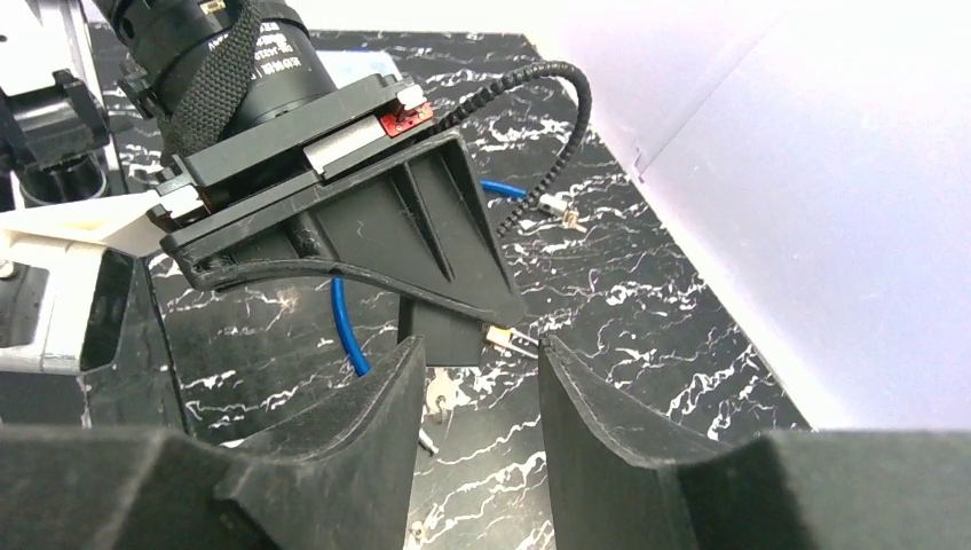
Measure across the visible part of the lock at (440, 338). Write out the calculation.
Physical span: about 3.5 cm
Edges: (398, 325), (481, 351)
Apparent span = sqrt((481 - 398)^2 + (351 - 325)^2) = 87 px
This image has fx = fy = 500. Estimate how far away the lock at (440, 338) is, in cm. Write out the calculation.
Depth = focal length * physical span / apparent span = 500 * 3.5 / 87 = 20.1 cm
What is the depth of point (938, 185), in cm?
53.6
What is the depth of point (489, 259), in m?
0.195
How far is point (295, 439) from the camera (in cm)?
7.1
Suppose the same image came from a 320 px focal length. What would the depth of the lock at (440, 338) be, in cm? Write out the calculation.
Depth = focal length * physical span / apparent span = 320 * 3.5 / 87 = 12.9 cm
